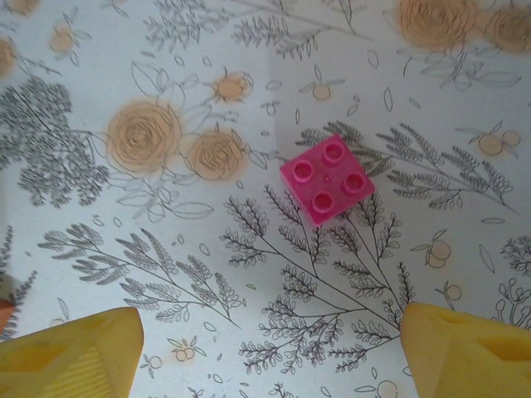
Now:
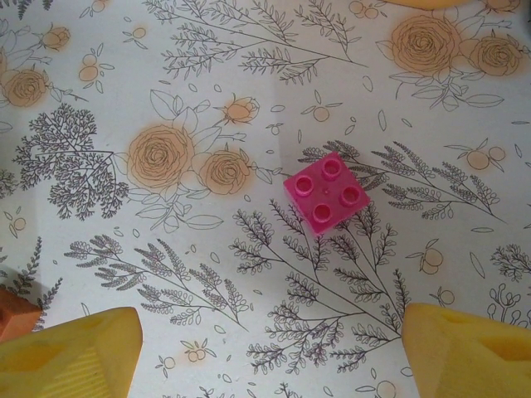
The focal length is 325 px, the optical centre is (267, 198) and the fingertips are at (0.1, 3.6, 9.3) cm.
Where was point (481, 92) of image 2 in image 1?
[496, 70]
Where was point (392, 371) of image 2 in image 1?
[393, 370]
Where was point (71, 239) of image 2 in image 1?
[45, 229]
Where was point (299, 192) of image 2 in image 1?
[297, 179]
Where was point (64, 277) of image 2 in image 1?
[38, 270]
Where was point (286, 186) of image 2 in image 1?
[283, 171]
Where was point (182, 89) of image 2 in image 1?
[167, 62]
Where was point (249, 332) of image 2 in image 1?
[241, 329]
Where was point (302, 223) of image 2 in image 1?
[299, 212]
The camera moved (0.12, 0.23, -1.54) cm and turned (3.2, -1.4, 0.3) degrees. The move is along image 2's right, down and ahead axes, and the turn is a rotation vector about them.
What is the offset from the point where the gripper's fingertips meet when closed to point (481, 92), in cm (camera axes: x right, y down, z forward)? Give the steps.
Match in image 1: (496, 70)
Lens distortion: small
Corrected for the turn = (496, 70) rotated by (-3.2, 1.4, -0.3) degrees = (503, 87)
Parallax in x = 503 - 481 = 22 px
Pixels from centre = 503 - 267 = 236 px
Depth = (focal length * move right - pixels from centre * move ahead) / parallax = (325 * 0.12 - 236 * (-1.54)) / 22 = (39 - (-363.44)) / 22 = 402.44 / 22 = 18.3 cm
Right of the camera: about 12.2 cm
Down from the camera: about -6.1 cm
From the fingertips = (right, down, depth) - fingertips = (12.2, -6.1, 18.3) - (0.1, 3.6, 9.3) = (12.1, -9.7, 9.0) cm
Is that point where the fingertips would close? no
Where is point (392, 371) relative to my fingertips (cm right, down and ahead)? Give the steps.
Match in image 1: (393, 370)
Lens distortion: small
Corrected for the turn = (393, 370) rotated by (-3.2, 1.4, -0.3) degrees = (407, 395)
Parallax in y = 395 - 371 = 24 px
Pixels from centre = 395 - 198 = 197 px
Depth = (focal length * move down - pixels from centre * move ahead) / parallax = (325 * 0.23 - 197 * (-1.54)) / 24 = (74.75 - (-303.38)) / 24 = 378.13 / 24 = 15.8 cm
Right of the camera = (x - centre x) * depth / focal length = (392 - 267) * 15.8 / 325 = 6.1 cm
Down from the camera = (y - centre y) * depth / focal length = (371 - 198) * 15.8 / 325 = 8.4 cm
From the fingertips = (right, down, depth) - fingertips = (6.1, 8.4, 15.8) - (0.1, 3.6, 9.3) = (6.0, 4.8, 6.5) cm
Is that point where the fingertips would close? no
